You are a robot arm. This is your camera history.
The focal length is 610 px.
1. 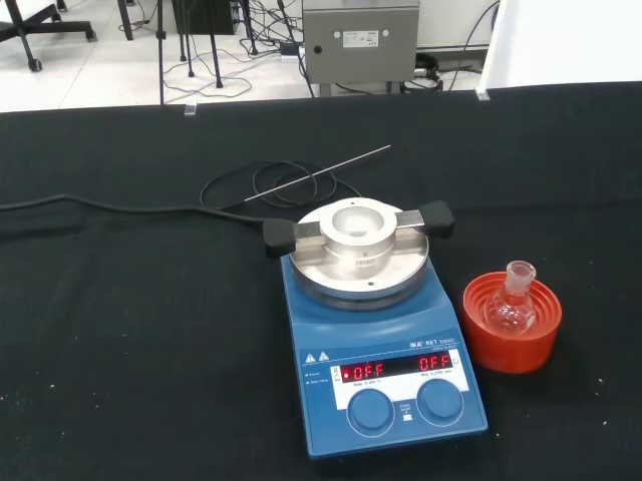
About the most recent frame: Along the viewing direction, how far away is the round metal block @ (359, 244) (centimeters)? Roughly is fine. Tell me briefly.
Looks like 58 centimetres.
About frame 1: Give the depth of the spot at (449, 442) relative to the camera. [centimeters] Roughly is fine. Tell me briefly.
55 centimetres, roughly.
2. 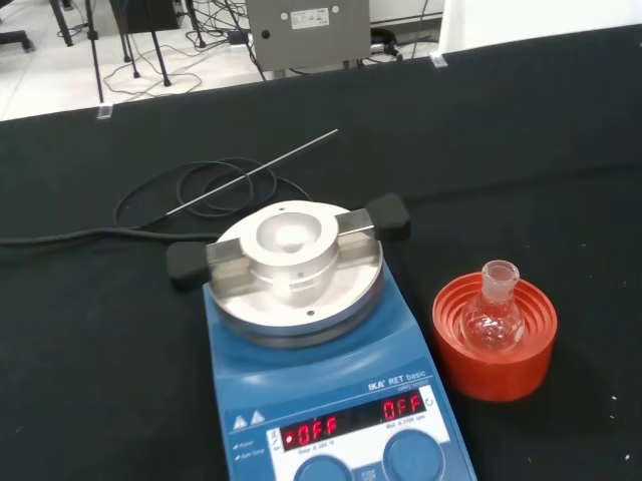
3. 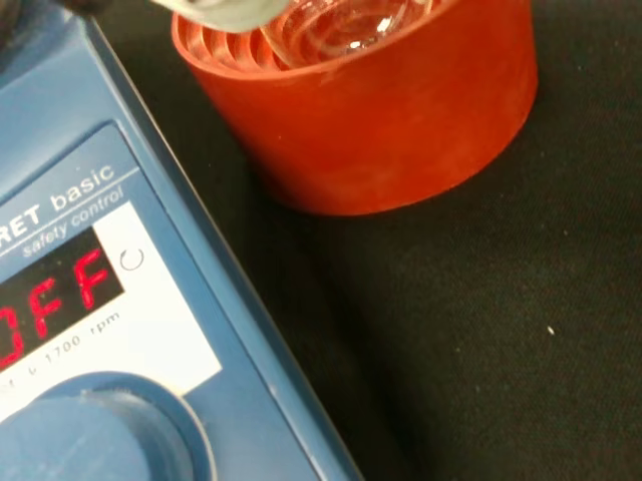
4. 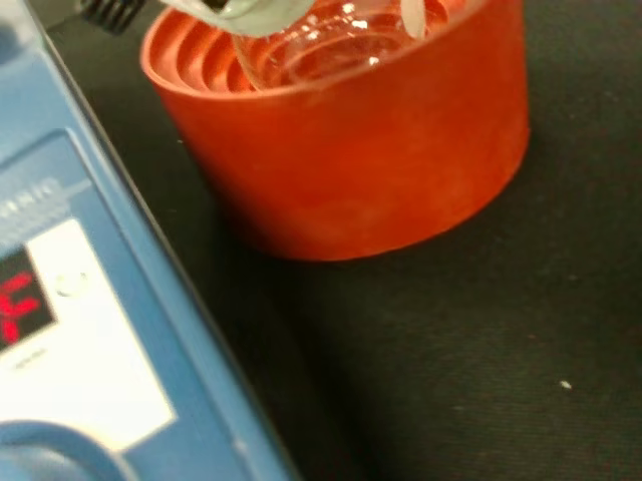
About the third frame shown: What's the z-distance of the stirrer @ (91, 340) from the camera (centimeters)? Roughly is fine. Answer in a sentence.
I'd say 11 centimetres.
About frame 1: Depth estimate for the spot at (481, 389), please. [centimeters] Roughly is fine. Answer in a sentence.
The spot at (481, 389) sits about 59 centimetres away.
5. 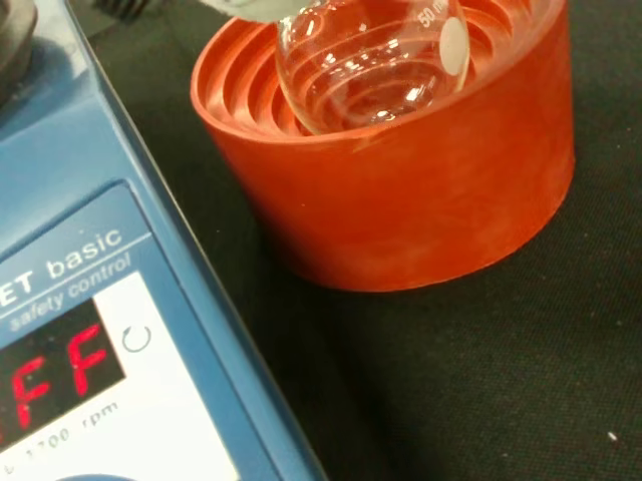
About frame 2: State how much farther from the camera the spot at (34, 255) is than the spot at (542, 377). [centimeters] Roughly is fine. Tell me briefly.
17 centimetres behind.
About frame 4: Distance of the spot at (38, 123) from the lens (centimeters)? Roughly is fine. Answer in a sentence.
Its depth is about 11 centimetres.
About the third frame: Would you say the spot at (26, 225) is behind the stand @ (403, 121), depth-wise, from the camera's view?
no
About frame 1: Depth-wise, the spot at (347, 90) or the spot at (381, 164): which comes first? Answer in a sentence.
The spot at (381, 164) is nearer the lens.
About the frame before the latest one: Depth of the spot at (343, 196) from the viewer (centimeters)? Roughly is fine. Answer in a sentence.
It's roughly 14 centimetres from the lens.
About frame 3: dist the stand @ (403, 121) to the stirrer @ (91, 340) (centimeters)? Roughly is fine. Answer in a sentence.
My estimate is 8 centimetres.
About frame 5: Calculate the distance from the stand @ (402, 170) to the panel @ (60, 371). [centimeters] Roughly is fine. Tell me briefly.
Approximately 7 centimetres.
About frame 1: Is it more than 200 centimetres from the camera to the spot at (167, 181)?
no
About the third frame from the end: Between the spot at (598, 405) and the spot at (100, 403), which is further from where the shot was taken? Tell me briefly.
Probably the spot at (598, 405).
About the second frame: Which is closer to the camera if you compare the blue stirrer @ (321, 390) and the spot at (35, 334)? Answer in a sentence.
That's the blue stirrer @ (321, 390).
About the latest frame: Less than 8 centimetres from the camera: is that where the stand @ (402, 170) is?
no
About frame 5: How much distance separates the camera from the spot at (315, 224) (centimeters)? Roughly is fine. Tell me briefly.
About 14 centimetres.
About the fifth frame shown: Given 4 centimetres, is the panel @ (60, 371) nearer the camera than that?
no
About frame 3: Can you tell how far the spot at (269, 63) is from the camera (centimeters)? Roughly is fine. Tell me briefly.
Somewhere near 17 centimetres.
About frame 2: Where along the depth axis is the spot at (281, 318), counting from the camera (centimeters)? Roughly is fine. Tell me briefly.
45 centimetres from the camera.
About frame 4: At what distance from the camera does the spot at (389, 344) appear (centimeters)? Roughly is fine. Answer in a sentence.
It's about 13 centimetres away.
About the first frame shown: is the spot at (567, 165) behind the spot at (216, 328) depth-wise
yes
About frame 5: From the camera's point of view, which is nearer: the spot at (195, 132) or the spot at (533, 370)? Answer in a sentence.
The spot at (533, 370) is closer.
